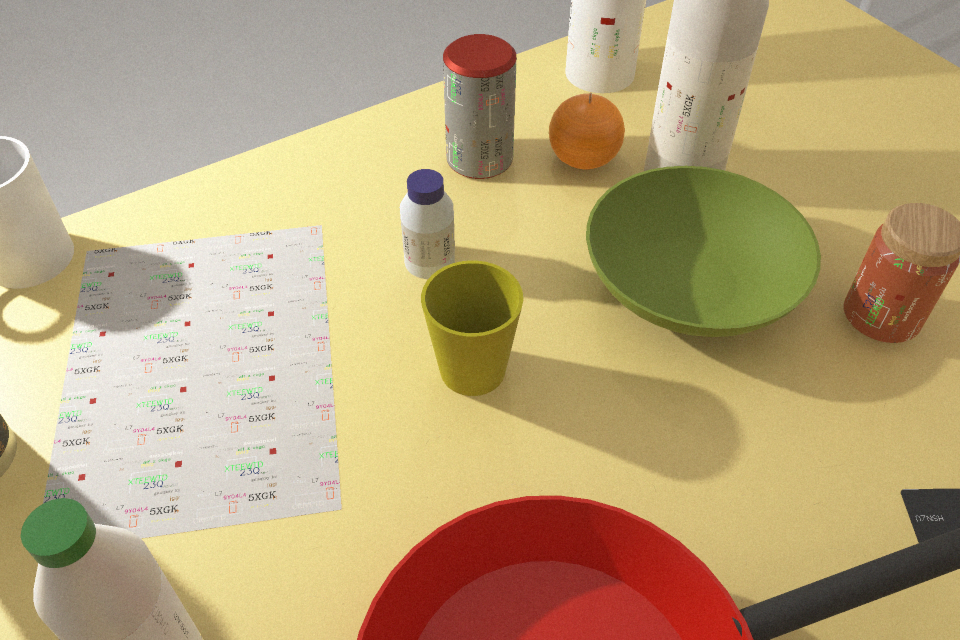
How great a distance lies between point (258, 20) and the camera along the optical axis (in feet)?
7.969

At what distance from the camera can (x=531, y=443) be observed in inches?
26.50

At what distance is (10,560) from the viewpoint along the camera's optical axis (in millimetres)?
612

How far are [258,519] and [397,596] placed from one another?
13.1cm

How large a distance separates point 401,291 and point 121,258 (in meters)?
0.255

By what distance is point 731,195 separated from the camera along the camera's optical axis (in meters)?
0.803

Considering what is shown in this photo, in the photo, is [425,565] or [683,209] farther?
[683,209]

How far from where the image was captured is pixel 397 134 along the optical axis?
91.6 centimetres

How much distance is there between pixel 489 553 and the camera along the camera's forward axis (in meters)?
0.597

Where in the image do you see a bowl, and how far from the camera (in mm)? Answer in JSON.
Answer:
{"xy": [702, 250], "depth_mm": 801}

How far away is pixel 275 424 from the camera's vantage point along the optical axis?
0.684 metres

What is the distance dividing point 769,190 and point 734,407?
0.208 m

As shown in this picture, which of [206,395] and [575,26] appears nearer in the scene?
[206,395]

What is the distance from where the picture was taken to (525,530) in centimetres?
59.8

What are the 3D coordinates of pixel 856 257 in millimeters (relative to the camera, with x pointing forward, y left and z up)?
(801, -336, 56)

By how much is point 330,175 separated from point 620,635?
513 millimetres

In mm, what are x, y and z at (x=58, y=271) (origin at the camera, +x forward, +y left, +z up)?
(786, 369, 43)

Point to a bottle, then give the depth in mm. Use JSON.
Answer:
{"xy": [99, 579], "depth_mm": 440}

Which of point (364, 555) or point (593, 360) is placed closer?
point (364, 555)
